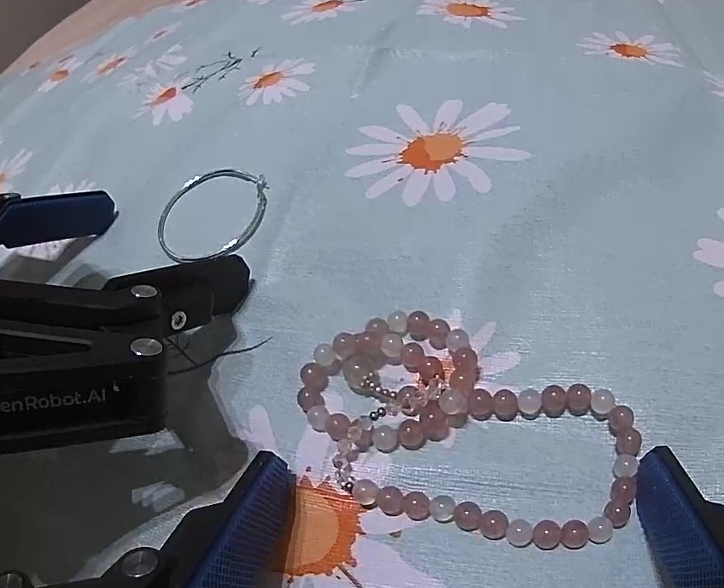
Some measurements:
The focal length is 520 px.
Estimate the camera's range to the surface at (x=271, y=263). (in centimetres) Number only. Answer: 16.4
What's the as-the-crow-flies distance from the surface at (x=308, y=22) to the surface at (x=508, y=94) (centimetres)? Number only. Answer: 16.9
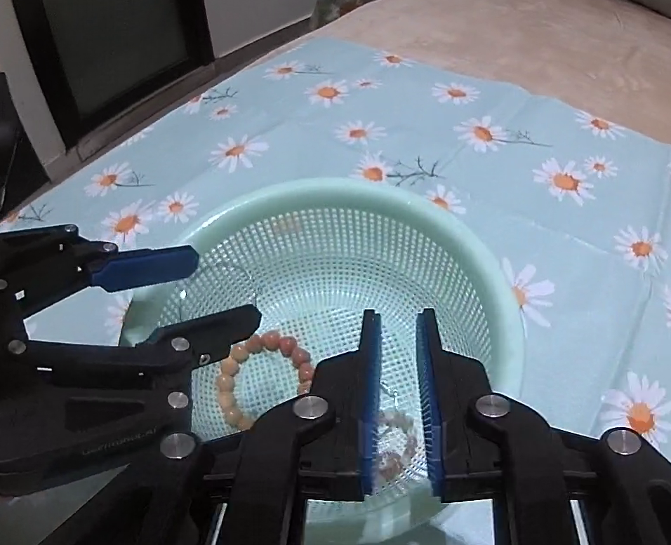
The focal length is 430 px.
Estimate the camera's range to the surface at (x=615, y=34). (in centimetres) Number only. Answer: 62.1
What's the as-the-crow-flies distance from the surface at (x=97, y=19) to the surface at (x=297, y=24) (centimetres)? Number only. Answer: 100.4
